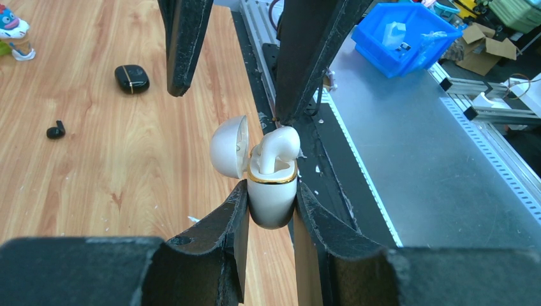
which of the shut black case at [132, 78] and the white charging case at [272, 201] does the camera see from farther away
The shut black case.
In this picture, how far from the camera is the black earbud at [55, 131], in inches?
Approx. 13.4 inches.
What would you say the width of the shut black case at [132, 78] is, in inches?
Approx. 1.7 inches.
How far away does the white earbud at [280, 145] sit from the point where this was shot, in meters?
Approx. 0.117 meters.
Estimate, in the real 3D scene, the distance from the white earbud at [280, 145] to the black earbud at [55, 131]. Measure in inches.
Approx. 14.0 inches.
